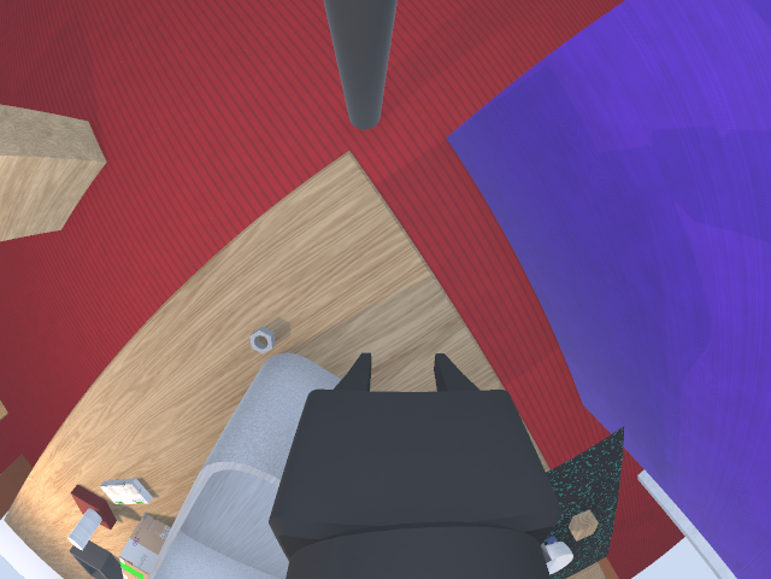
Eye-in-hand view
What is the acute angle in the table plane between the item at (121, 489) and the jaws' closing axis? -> 23°
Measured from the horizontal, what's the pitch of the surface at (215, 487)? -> 0°
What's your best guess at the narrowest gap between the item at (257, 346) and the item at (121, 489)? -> 27.6 cm
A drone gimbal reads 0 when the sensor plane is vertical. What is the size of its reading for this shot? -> 75°
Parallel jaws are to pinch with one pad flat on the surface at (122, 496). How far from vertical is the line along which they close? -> 0°
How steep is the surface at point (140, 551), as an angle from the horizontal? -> 90°
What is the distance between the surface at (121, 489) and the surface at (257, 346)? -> 31.3 cm
